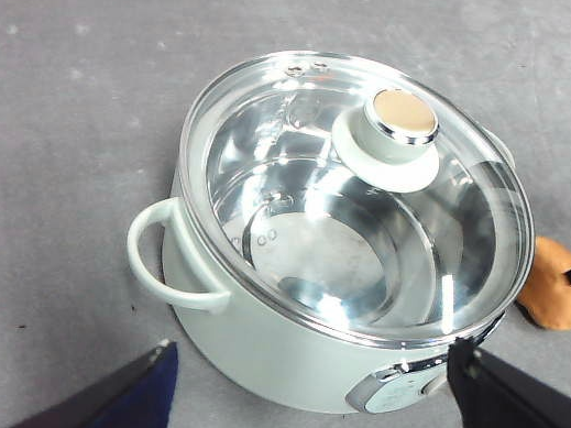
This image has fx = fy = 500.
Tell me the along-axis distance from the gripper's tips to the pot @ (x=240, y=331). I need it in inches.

5.6 inches.

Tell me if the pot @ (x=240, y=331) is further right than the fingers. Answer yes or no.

No.

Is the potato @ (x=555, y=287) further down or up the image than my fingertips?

Up.

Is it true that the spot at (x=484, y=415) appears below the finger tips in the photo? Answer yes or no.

Yes.

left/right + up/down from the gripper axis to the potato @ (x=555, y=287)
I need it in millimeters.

Right by 215 millimeters; down by 113 millimeters.

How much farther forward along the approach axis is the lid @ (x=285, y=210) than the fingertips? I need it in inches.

12.2 inches.

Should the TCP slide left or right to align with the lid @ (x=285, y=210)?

Left.

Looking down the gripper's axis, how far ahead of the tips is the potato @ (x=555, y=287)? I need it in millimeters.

296 millimeters.

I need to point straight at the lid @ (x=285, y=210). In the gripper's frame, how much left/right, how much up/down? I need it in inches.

Left by 1.0 inches; down by 1.8 inches.

